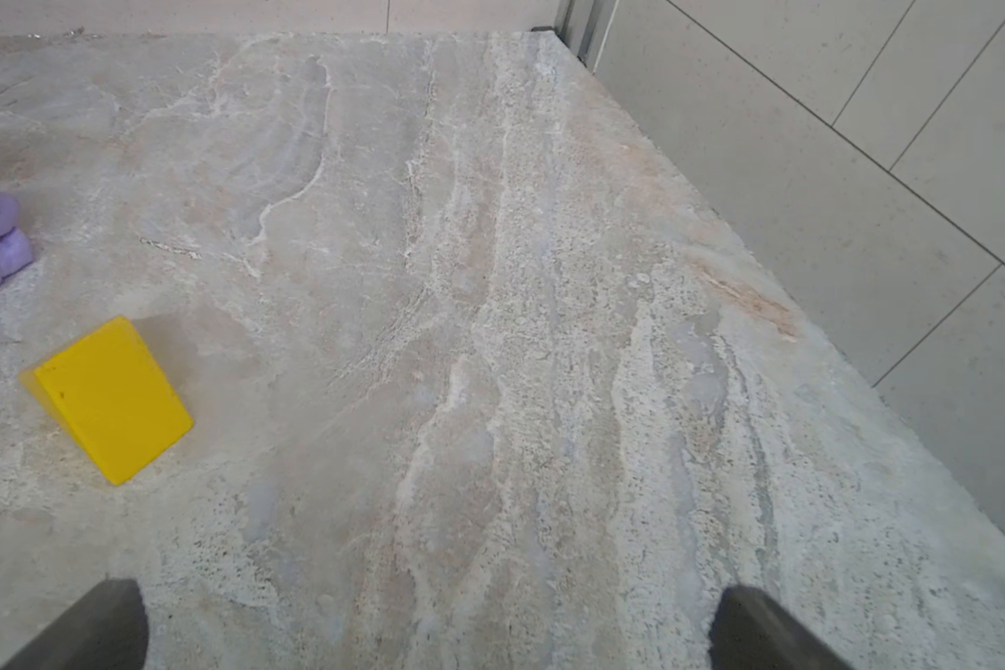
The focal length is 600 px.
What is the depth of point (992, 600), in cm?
19.9
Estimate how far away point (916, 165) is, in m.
0.275
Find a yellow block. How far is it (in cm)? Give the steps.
Location: (104, 386)
Endpoints: (71, 345), (151, 460)
Size in pixels = √((151 − 71)² + (460 − 345)²) = 140 px
Actual size ≈ 4.2 cm
Distance = focal length × actual size ÷ size in pixels = 600 × 4.2 ÷ 140 = 18.0 cm
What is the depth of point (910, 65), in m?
0.275
